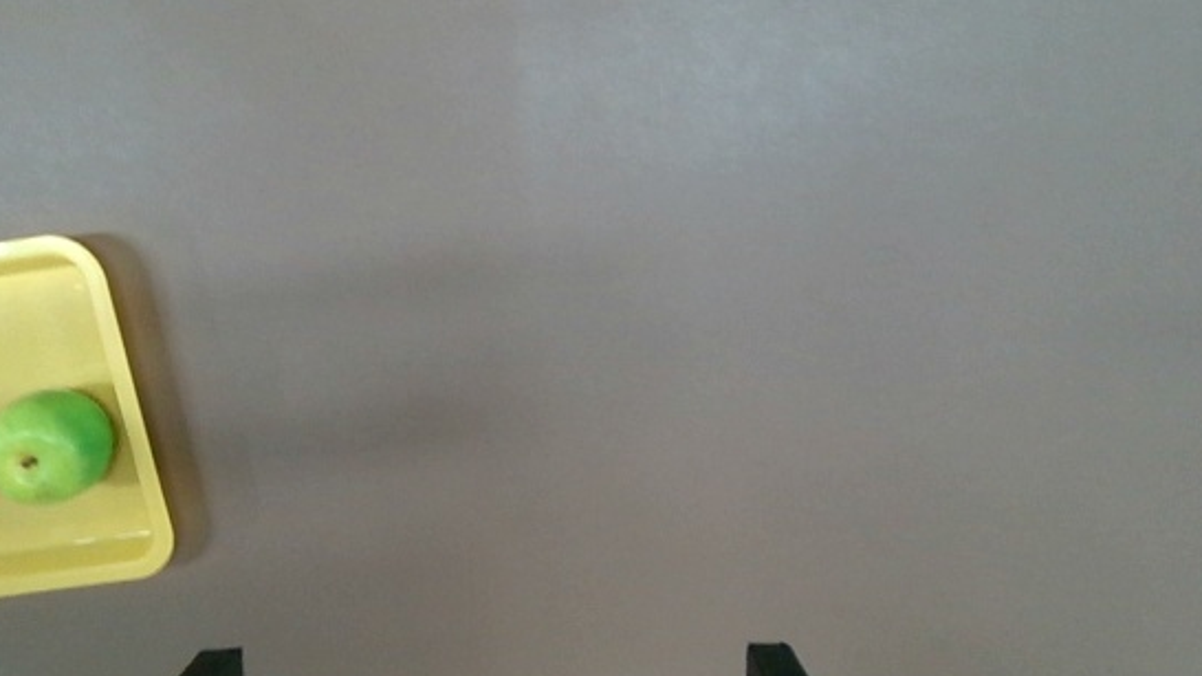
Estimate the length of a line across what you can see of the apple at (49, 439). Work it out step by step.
Actual size ≈ 7.8 cm
Edges: (49, 390), (49, 500)
Size in pixels = 500 - 390 = 110 px
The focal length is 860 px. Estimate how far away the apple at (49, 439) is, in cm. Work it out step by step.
Distance = focal length · actual size / size in pixels = 860 · 7.8 / 110 = 61.0 cm
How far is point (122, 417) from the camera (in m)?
0.645
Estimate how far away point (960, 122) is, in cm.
58.3
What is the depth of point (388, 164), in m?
0.601
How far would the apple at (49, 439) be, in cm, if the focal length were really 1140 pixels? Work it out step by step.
Distance = focal length · actual size / size in pixels = 1140 · 7.8 / 110 = 80.8 cm
